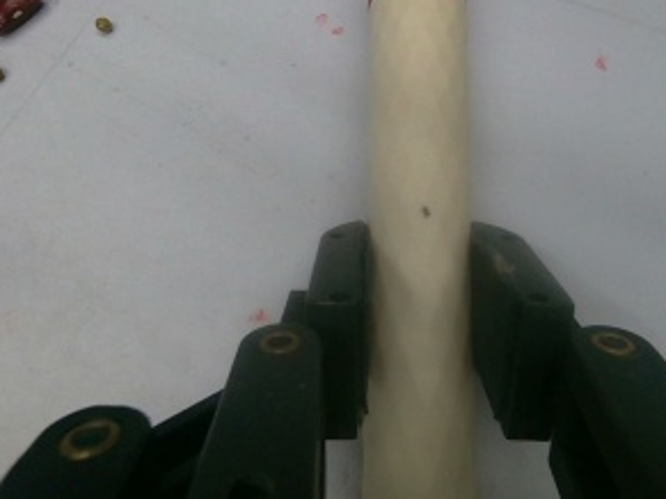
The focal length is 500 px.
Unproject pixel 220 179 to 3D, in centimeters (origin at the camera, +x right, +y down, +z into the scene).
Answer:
(-2.7, -1.7, 12.6)

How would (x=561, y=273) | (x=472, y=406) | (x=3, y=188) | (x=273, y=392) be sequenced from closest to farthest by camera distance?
(x=273, y=392), (x=472, y=406), (x=561, y=273), (x=3, y=188)

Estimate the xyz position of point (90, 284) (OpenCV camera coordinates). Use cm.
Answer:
(-5.6, 0.8, 12.1)

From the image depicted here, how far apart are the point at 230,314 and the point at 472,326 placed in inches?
2.19

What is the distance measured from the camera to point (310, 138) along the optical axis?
127 mm

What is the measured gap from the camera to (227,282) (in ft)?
0.385

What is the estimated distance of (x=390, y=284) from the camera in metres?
0.086

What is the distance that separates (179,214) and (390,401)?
72 mm

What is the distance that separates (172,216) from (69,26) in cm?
6.9

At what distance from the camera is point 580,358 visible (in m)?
0.065

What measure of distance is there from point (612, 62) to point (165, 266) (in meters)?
0.125

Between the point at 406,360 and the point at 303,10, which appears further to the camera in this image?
the point at 303,10

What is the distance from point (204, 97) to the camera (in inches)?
5.28

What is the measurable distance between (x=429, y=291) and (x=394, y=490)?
3.2 centimetres

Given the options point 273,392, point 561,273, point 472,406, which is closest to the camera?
point 273,392

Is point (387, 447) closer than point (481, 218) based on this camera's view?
Yes

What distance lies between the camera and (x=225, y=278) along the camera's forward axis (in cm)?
11.8

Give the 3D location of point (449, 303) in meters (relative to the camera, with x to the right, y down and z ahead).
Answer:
(0.020, 0.009, 0.084)

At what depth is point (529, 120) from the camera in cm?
12.3

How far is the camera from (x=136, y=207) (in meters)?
0.126

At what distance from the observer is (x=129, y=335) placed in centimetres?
11.6

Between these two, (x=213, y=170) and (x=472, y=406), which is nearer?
(x=472, y=406)

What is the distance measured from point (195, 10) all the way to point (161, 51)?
16 mm
